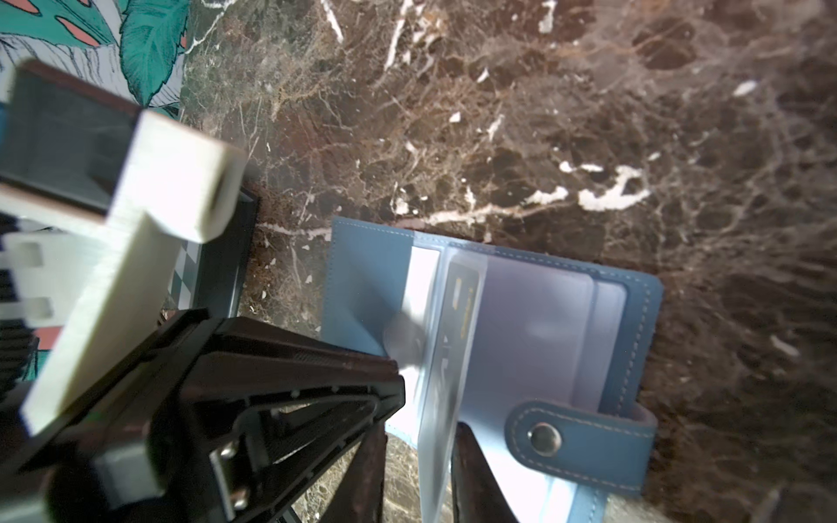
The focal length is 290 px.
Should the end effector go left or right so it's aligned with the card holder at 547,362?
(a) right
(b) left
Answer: (a)
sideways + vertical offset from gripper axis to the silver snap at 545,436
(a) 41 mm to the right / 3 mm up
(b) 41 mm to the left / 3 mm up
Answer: (a)
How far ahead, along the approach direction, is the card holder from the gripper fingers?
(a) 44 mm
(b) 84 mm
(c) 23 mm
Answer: (c)
